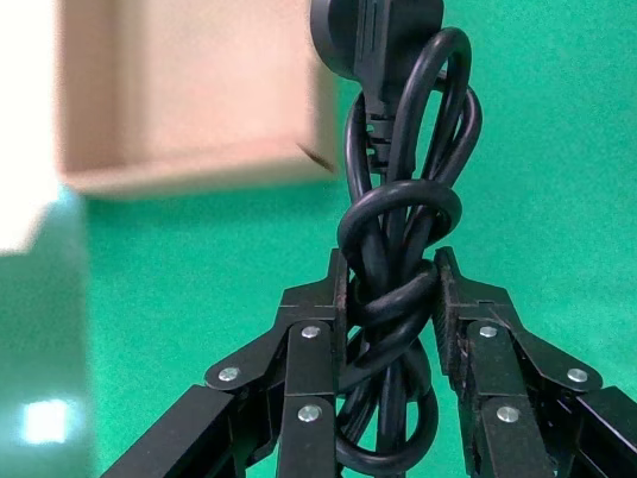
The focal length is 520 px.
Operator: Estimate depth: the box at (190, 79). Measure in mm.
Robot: ~380 mm
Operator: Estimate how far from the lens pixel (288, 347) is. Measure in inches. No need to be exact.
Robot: ~4 in
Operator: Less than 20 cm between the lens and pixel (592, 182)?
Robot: No
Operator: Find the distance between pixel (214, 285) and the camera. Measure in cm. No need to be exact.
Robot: ~36 cm
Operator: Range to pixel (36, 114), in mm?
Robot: ~422 mm
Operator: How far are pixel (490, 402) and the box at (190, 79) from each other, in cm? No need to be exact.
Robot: ~34 cm
